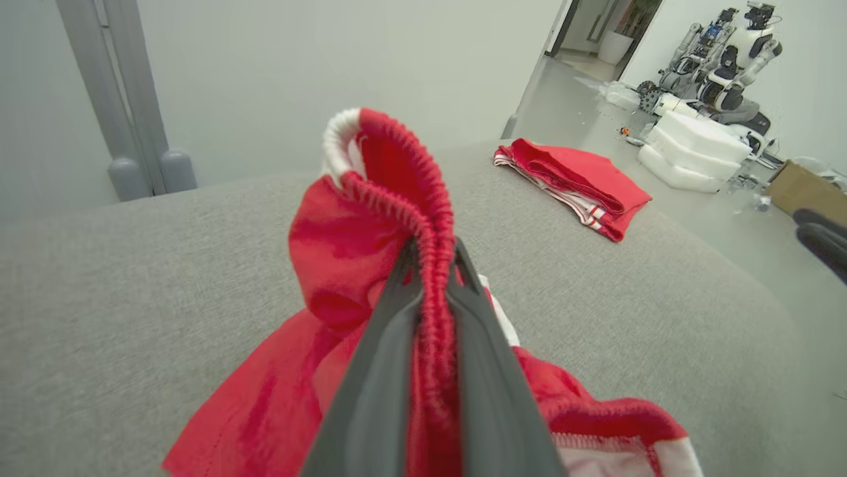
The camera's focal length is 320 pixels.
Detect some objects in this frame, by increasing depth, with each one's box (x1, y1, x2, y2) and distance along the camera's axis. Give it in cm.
- white foam block: [638, 144, 725, 193], 157.8 cm
- white foam block: [646, 123, 740, 181], 164.2 cm
- white plant pot: [598, 30, 633, 65], 426.4 cm

